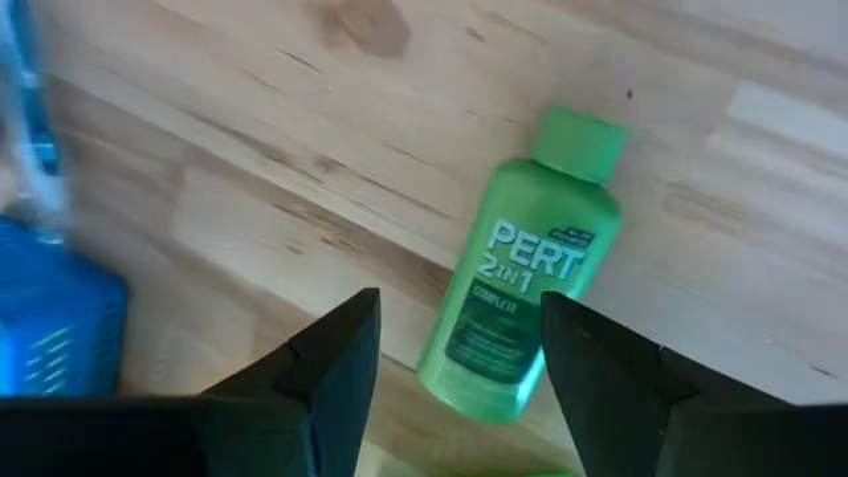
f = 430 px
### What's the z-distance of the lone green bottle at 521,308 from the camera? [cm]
About 11.9 centimeters.

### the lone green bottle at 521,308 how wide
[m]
Approximately 0.036 meters.

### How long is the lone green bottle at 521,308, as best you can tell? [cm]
9.3 centimeters, roughly.

